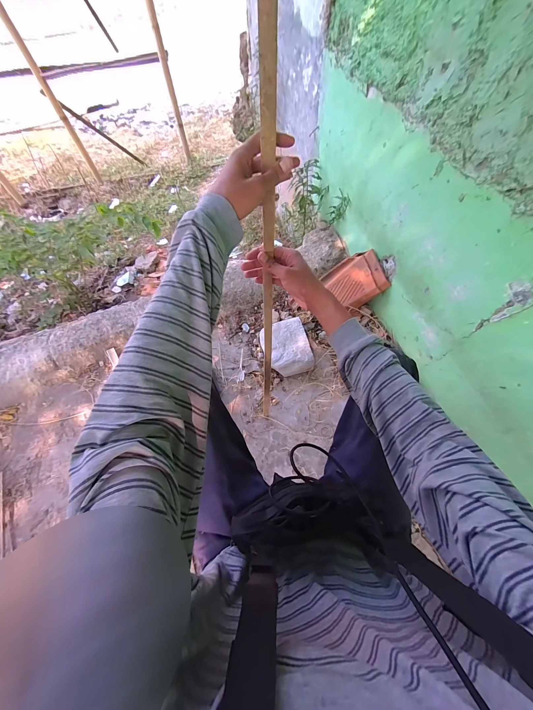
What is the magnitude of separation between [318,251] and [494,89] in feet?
2.662

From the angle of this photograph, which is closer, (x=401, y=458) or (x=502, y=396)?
(x=401, y=458)

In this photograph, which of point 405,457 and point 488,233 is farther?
point 488,233

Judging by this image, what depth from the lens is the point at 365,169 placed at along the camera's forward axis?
1.008 meters

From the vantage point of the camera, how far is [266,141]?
13.45 inches

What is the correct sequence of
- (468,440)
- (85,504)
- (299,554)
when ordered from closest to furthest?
(85,504), (468,440), (299,554)

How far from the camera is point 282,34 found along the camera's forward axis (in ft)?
4.571

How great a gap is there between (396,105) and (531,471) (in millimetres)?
1141

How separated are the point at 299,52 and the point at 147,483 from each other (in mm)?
1941

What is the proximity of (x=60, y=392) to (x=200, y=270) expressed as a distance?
4.035ft

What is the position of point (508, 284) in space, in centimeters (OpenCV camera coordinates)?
(59.0, -17.2, 62.3)

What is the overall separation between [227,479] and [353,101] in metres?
1.371

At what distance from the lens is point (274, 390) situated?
1107 mm

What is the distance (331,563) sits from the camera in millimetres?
411

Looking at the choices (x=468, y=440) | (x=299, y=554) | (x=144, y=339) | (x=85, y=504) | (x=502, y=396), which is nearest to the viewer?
(x=85, y=504)

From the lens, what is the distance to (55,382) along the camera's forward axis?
3.837 feet

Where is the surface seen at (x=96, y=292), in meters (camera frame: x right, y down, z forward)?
(-1.355, -0.496, 2.038)

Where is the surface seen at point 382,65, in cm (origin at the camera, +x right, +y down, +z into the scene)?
(36.5, -91.2, 80.5)

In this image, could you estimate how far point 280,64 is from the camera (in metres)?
1.514

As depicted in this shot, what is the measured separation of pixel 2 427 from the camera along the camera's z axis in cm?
108.4

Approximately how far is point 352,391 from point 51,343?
134.3cm

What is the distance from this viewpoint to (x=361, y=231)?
1141 millimetres

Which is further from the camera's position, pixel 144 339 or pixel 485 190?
pixel 485 190
